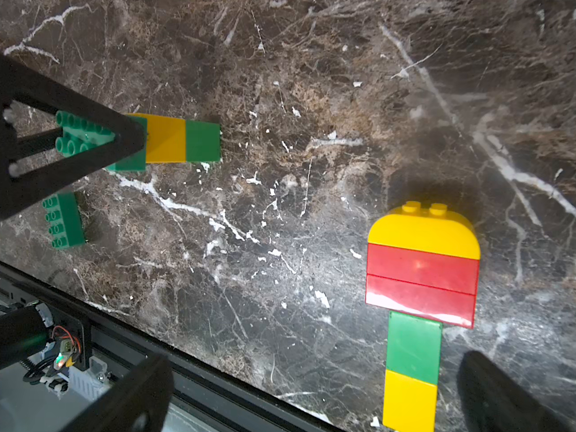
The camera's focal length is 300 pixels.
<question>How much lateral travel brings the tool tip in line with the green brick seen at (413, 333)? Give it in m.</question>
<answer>Something like 0.060m right.</answer>
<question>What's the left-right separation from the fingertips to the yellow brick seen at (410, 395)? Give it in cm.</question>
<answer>About 6.0cm right, I think.</answer>
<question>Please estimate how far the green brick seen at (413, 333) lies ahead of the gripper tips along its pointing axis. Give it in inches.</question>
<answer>The green brick seen at (413, 333) is 2.7in ahead.</answer>
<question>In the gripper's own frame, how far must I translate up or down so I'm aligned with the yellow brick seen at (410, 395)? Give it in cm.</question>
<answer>It's 10.3cm down in the gripper's frame.</answer>
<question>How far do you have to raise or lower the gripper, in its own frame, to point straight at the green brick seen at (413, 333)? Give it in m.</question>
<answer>The gripper should go 0.066m down.</answer>
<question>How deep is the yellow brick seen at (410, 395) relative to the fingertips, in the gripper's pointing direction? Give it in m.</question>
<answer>About 0.057m, forward only.</answer>
